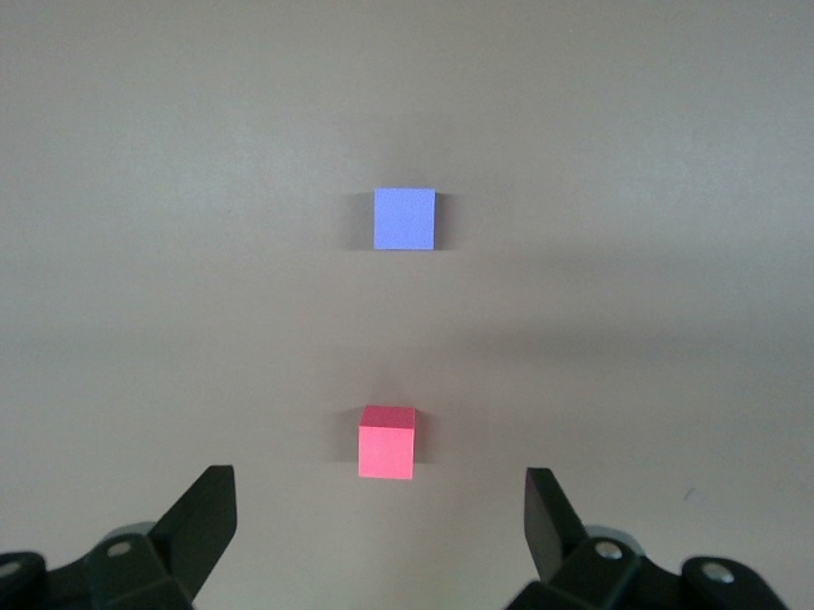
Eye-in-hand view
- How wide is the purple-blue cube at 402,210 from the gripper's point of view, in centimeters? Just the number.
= 5.9
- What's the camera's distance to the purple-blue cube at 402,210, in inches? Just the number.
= 19.4
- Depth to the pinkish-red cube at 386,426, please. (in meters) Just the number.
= 0.549
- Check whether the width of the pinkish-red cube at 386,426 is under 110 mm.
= Yes.
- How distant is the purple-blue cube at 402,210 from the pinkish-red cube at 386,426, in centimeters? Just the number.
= 23.7
